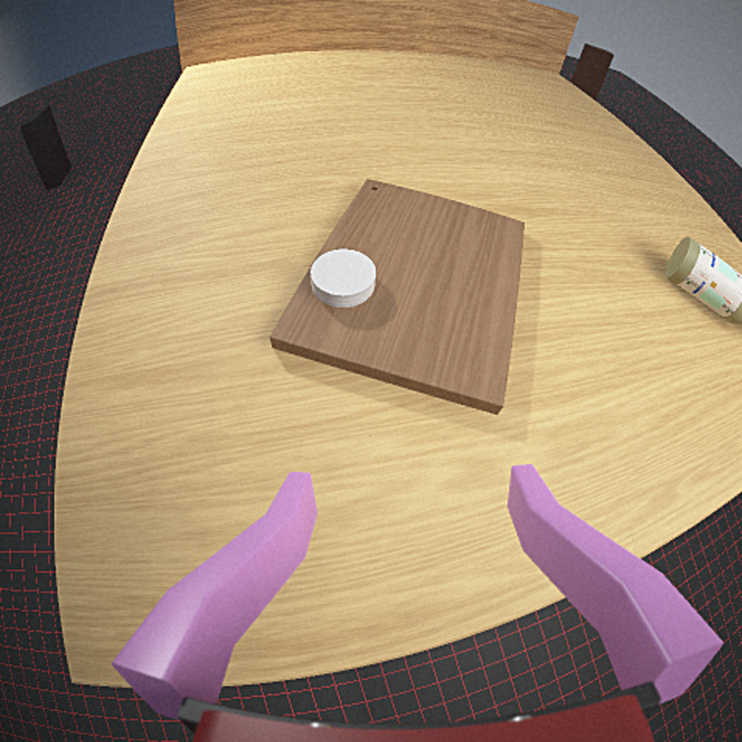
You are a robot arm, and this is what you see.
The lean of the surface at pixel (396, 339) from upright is 90 degrees.
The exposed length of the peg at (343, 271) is 1.4 cm.
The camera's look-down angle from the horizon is 59 degrees.
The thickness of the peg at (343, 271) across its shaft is 4.9 cm.
